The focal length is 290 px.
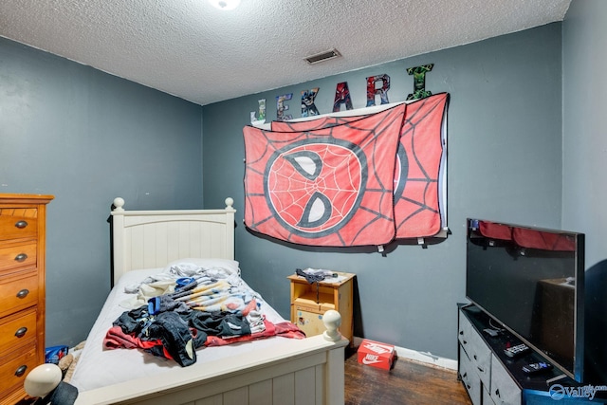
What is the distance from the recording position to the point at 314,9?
5.57 ft

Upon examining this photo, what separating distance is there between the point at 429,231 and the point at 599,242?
0.96m

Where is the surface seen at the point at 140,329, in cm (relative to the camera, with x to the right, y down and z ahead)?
(-78, 61, 137)

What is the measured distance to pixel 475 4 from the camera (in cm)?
167

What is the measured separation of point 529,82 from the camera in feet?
6.28

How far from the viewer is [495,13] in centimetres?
176

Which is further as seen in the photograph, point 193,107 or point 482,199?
point 193,107

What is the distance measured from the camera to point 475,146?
2088 millimetres

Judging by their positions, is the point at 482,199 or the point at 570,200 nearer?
the point at 570,200

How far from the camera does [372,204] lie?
93.6 inches

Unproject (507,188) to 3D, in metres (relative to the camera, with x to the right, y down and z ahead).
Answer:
(1.42, -0.10, 1.99)

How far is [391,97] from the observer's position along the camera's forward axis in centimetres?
236

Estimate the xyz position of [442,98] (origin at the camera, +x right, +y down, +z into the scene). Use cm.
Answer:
(104, -78, 214)

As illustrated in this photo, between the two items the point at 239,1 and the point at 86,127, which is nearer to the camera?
the point at 239,1

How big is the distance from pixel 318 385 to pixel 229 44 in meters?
2.18

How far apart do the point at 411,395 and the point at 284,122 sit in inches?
94.9

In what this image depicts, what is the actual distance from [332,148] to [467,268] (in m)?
1.40

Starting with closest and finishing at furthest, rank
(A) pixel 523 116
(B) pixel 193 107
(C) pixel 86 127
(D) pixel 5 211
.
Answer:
(D) pixel 5 211
(A) pixel 523 116
(C) pixel 86 127
(B) pixel 193 107

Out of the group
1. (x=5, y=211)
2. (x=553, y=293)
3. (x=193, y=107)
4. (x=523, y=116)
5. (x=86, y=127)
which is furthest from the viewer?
(x=193, y=107)

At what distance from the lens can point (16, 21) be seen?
180 cm

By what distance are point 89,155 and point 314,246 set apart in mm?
2096

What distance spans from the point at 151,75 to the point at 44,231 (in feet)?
5.21

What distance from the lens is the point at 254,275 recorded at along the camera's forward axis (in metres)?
3.09
